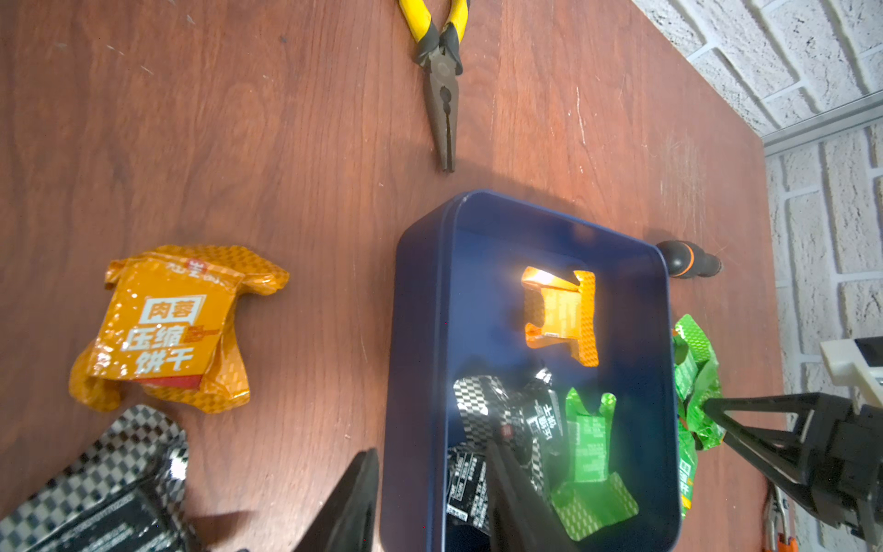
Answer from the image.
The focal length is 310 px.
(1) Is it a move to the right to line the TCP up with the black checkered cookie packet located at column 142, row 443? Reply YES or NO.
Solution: NO
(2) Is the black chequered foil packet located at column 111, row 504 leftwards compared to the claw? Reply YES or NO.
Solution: YES
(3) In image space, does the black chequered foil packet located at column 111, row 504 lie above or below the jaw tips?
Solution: below
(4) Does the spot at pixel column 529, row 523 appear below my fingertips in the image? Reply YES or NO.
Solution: YES
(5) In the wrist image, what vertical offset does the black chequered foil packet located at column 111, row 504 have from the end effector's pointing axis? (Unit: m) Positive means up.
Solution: -0.024
